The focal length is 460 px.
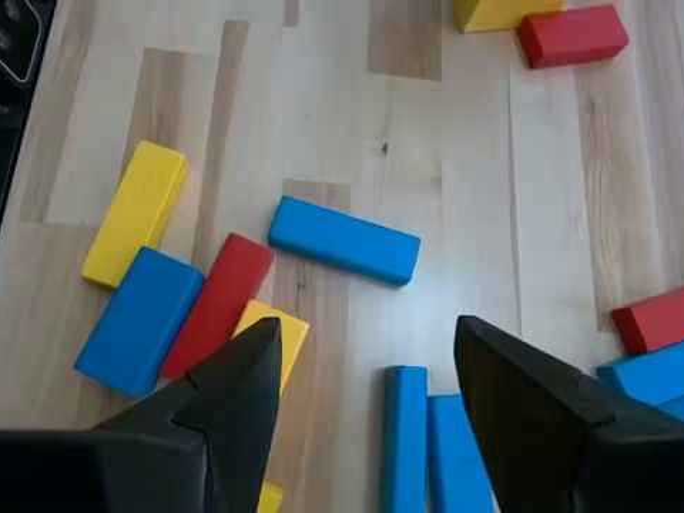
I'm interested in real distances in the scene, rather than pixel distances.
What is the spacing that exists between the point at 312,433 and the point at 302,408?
0.01m

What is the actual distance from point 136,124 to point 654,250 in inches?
11.92

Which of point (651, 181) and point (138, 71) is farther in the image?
point (651, 181)

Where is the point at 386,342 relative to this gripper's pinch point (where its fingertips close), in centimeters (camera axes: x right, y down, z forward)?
(1.7, 2.5, 12.8)

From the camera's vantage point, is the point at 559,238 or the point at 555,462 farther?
the point at 559,238

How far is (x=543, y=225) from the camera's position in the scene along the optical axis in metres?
0.27

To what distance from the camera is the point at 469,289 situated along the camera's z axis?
251 mm

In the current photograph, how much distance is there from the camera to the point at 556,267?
261 millimetres

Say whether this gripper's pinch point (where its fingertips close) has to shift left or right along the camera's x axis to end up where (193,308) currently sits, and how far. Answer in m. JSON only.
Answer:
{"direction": "left", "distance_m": 0.076}

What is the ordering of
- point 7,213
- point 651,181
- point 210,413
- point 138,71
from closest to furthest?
point 210,413
point 7,213
point 138,71
point 651,181

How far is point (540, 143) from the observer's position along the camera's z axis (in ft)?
0.92

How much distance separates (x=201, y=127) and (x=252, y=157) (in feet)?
0.11

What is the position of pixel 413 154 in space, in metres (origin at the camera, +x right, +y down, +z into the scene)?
(0.041, -0.058, 0.267)

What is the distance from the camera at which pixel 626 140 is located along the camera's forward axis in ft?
0.95

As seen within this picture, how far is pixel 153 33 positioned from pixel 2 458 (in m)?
0.28

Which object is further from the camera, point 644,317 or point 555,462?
point 644,317

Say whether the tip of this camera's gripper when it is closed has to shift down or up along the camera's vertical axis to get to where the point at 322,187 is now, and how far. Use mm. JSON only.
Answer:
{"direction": "up", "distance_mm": 57}

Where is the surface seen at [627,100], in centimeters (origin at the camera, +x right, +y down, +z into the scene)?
(18.0, -9.8, 29.7)

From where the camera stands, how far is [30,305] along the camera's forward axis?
21.7cm

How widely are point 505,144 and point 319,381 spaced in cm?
17.4

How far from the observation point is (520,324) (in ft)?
0.82

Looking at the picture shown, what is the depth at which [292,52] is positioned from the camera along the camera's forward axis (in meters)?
0.27

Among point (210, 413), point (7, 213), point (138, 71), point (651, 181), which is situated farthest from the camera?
point (651, 181)

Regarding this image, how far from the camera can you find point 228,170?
0.25 metres

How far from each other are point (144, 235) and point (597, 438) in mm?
207

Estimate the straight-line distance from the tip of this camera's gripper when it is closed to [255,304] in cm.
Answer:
10.8

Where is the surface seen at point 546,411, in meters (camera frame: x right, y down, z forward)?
(0.031, 0.023, 0.071)
